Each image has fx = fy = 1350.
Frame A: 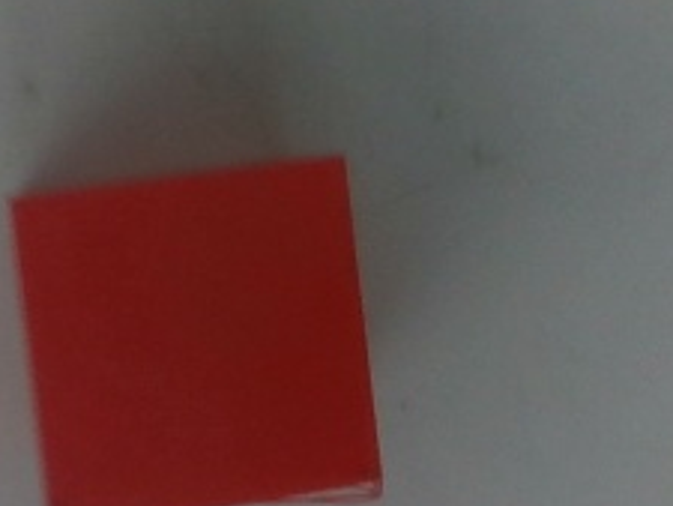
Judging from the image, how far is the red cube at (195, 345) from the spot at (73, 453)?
2 centimetres
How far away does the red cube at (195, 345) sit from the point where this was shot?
19 centimetres
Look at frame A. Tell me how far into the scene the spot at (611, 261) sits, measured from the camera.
26 centimetres
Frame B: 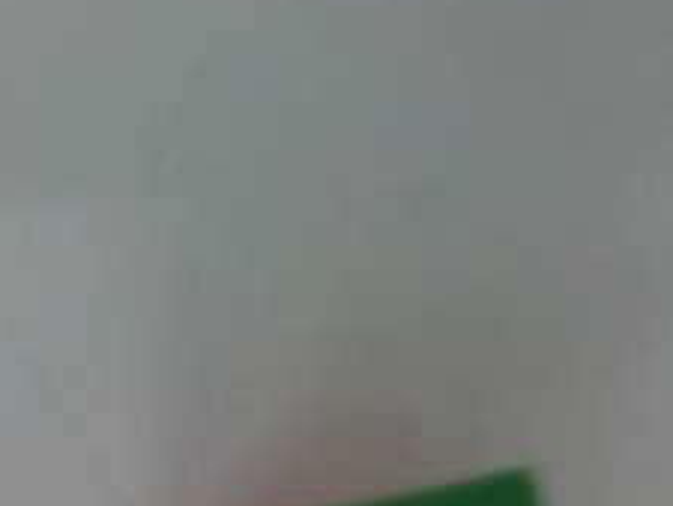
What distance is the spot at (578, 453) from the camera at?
23 centimetres
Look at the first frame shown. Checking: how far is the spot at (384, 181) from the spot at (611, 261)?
5 centimetres
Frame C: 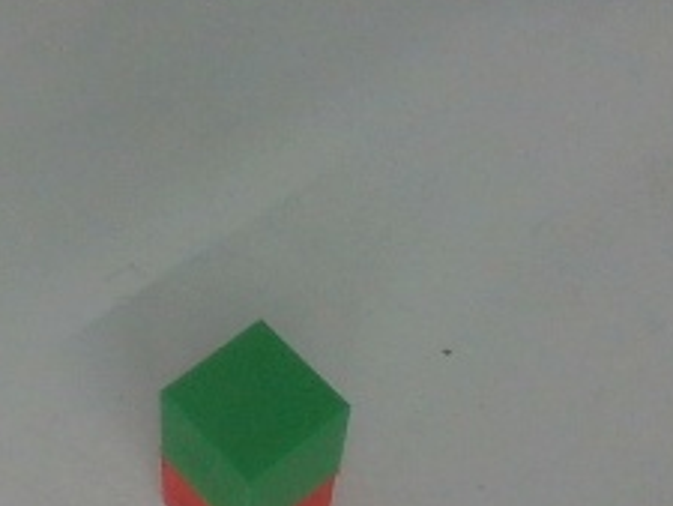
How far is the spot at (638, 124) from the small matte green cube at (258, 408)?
31 centimetres
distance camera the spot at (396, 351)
62 centimetres
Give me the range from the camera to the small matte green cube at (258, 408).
49 centimetres
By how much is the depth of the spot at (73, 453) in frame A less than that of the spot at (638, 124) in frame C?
52 centimetres
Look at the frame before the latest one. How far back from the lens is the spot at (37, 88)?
25 centimetres
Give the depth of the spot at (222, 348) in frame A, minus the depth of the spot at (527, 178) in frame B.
-5 centimetres
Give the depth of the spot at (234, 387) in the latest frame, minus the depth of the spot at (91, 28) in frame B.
24 centimetres
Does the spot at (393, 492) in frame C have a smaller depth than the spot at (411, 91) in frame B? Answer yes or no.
no
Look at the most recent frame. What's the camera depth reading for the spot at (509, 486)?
59 centimetres
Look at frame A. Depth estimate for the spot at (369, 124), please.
25 centimetres
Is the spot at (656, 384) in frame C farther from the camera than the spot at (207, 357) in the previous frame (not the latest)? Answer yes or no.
yes
